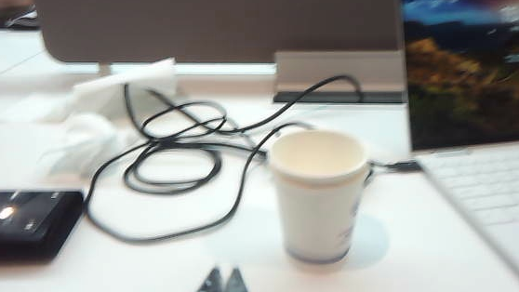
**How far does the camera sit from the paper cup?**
28.4 cm

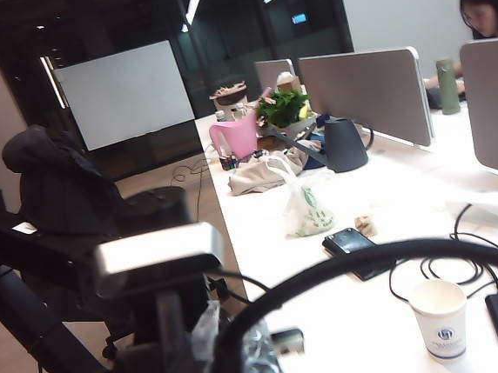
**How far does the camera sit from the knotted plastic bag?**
100.7 cm

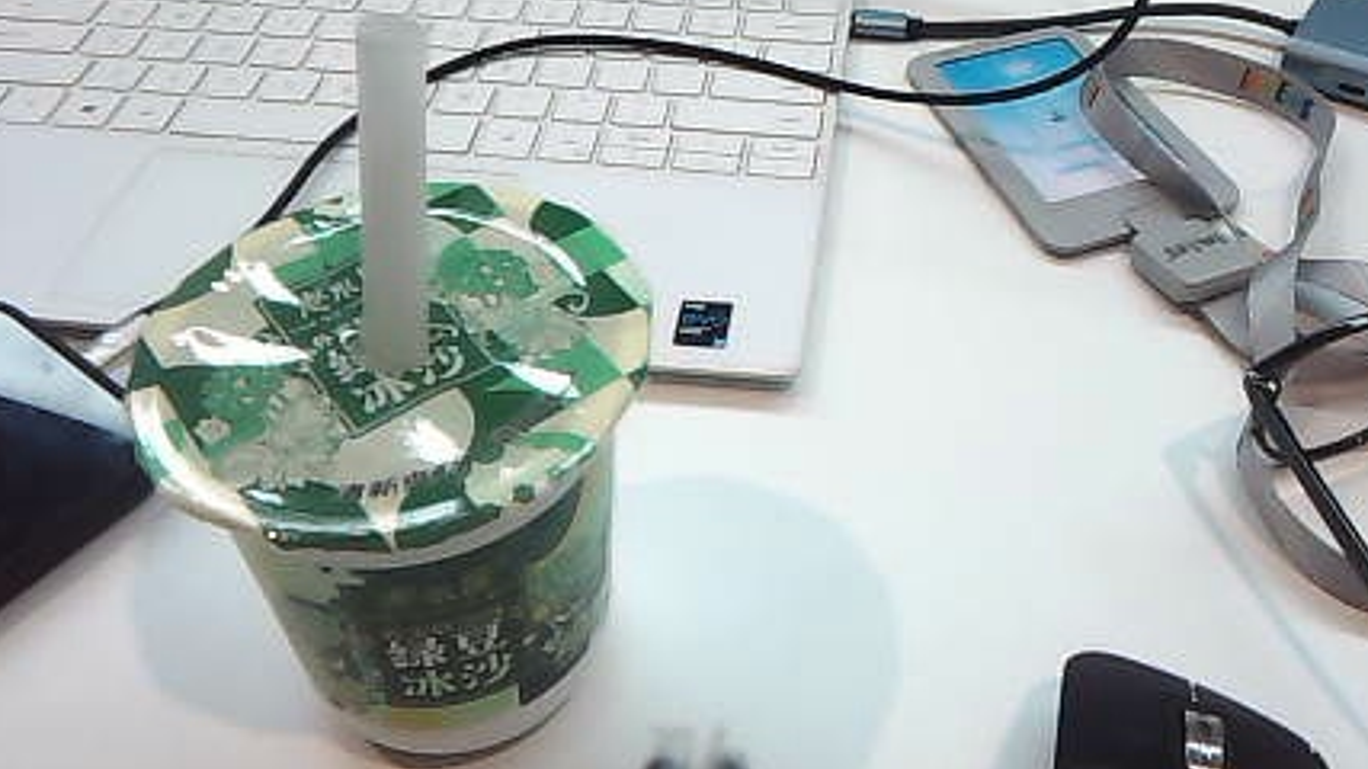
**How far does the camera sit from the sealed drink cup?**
23.6 cm

